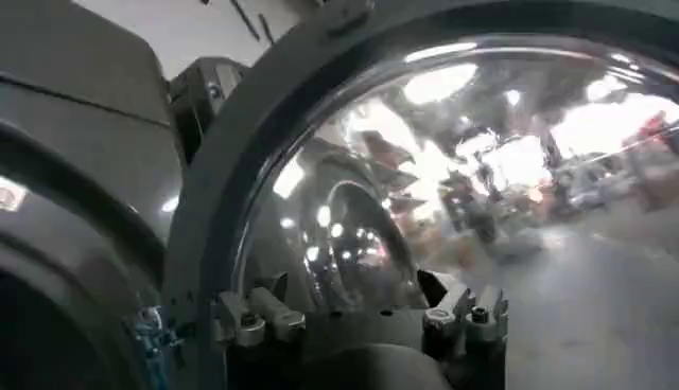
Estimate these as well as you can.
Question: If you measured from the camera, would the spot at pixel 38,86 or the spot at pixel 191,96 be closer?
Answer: the spot at pixel 38,86

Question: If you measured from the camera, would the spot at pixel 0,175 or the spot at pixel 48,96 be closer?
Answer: the spot at pixel 0,175

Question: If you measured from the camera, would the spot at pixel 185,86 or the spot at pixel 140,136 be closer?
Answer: the spot at pixel 140,136

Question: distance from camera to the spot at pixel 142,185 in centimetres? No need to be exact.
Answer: 37 centimeters

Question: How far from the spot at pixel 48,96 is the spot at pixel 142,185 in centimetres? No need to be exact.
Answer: 12 centimeters

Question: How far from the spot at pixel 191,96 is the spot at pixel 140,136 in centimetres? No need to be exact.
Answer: 20 centimeters

